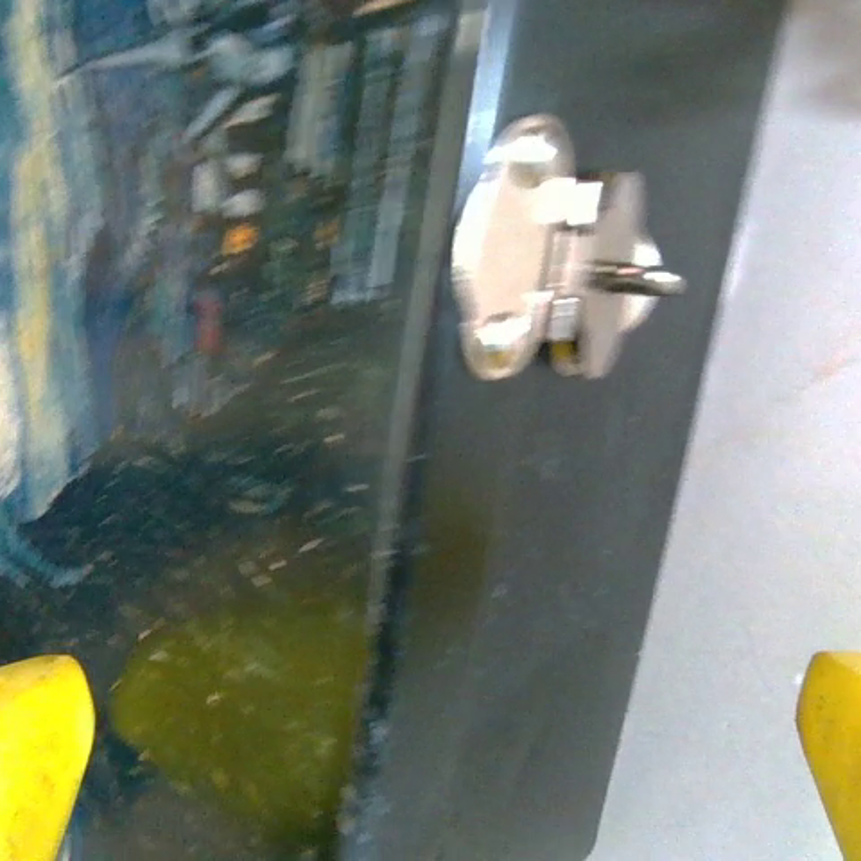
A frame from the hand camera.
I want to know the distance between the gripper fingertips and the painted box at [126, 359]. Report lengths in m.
0.059
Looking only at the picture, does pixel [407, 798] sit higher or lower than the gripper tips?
lower
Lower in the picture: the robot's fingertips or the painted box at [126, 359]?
the robot's fingertips
